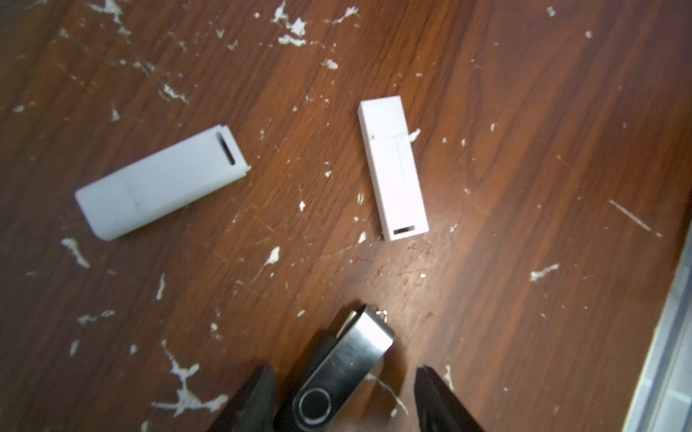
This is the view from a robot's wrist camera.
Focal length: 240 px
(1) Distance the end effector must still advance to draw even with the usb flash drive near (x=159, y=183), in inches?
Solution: 0.9 inches.
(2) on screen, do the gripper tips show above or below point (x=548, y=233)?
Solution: Below.
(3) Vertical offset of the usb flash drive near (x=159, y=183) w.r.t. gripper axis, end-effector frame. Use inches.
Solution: 2.5 inches up.
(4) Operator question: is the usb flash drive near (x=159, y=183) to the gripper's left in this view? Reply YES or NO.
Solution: YES.
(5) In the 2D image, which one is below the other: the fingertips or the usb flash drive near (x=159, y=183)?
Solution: The fingertips.
